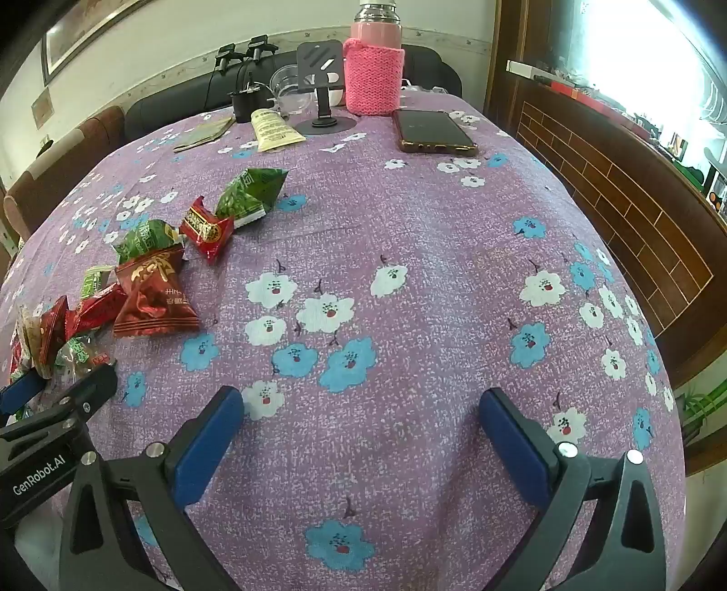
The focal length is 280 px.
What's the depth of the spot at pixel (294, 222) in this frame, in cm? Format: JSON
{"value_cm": 17.7}
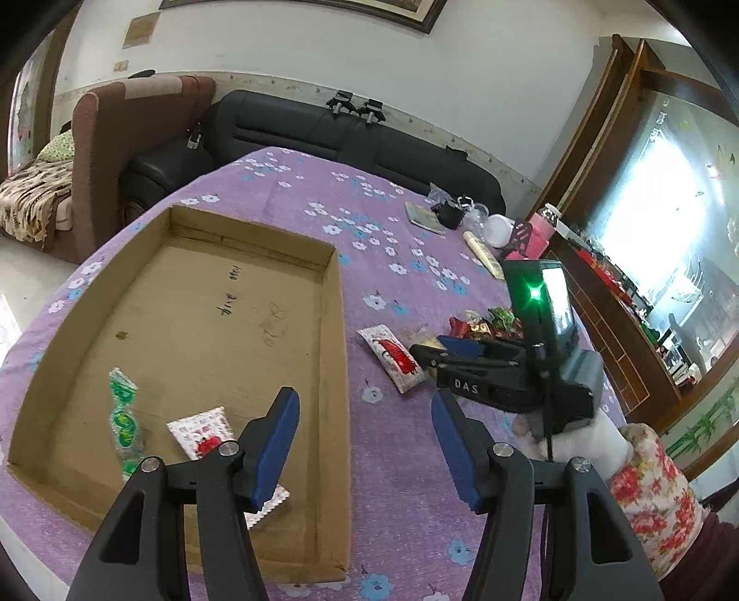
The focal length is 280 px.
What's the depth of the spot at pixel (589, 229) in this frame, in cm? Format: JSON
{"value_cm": 120.3}
